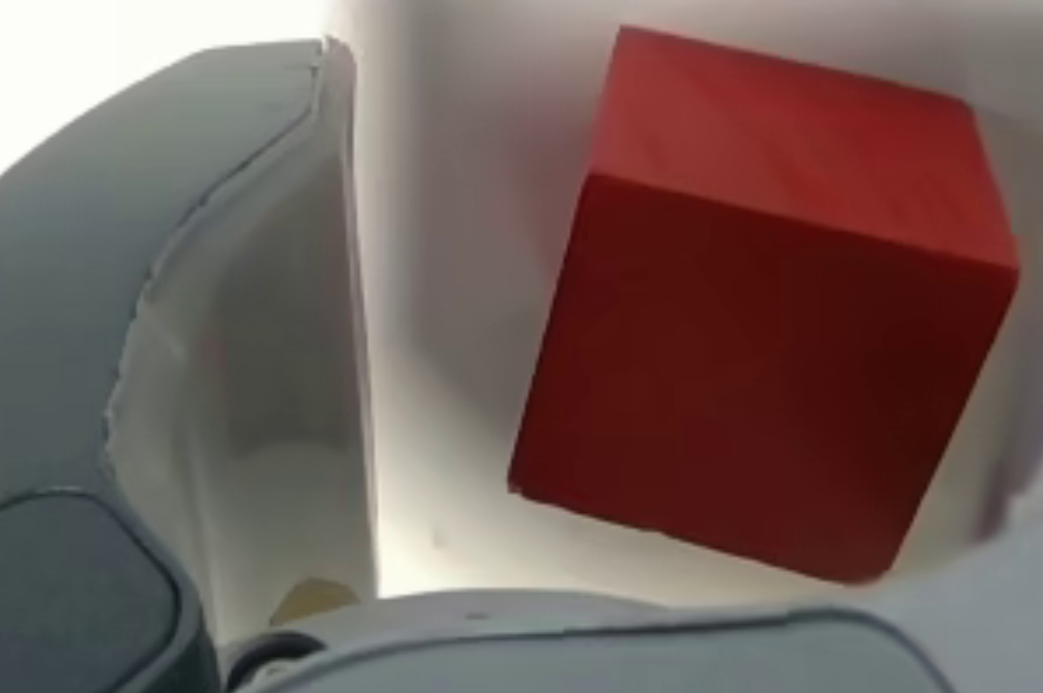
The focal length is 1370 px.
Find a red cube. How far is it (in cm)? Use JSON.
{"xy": [785, 281], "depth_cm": 12.5}
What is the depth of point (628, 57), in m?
0.147
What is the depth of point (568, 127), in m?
0.162
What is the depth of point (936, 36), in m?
0.145
